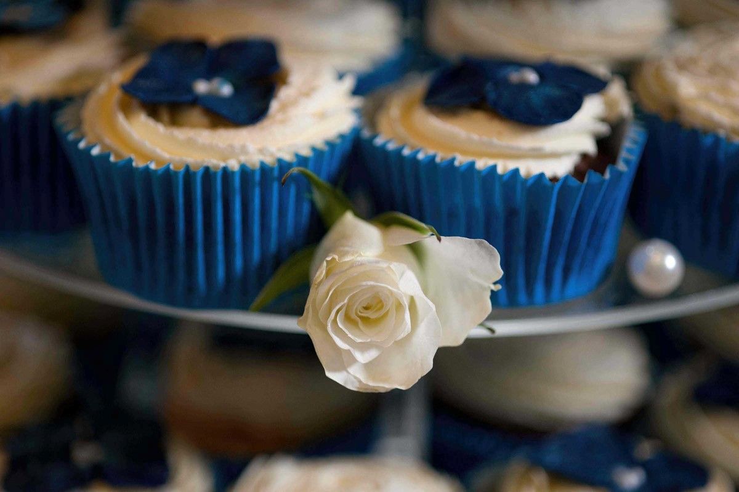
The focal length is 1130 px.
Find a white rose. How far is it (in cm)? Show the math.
Location: (394, 300)
Opposite edges: (310, 335), (499, 256)
Apparent size = sqrt((499 - 310)**2 + (335 - 256)**2) = 205 px
Physical size ~ 4.1 cm
Depth = focal length * physical size / apparent size = 1130 * 4.1 / 205 = 22.6 cm
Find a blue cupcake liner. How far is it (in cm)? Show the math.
Location: (196, 221)
Opposite edges: (90, 221), (311, 221)
Apparent size = 311 - 90 = 221 px
Physical size ~ 5.1 cm
Depth = focal length * physical size / apparent size = 1130 * 5.1 / 221 = 26.1 cm
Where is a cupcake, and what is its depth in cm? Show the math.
Location: (204, 166)
Opposite edges: (98, 259), (326, 66)
Apparent size = sqrt((326 - 98)**2 + (259 - 66)**2) = 299 px
Physical size ~ 6.9 cm
Depth = focal length * physical size / apparent size = 1130 * 6.9 / 299 = 26.1 cm
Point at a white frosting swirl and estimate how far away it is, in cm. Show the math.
Location: (214, 138)
Opposite edges: (84, 132), (354, 114)
Apparent size = sqrt((354 - 84)**2 + (132 - 114)**2) = 271 px
Physical size ~ 6.2 cm
Depth = focal length * physical size / apparent size = 1130 * 6.2 / 271 = 25.9 cm
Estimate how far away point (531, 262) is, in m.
0.262
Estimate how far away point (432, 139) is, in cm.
26.2
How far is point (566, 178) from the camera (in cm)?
25.0
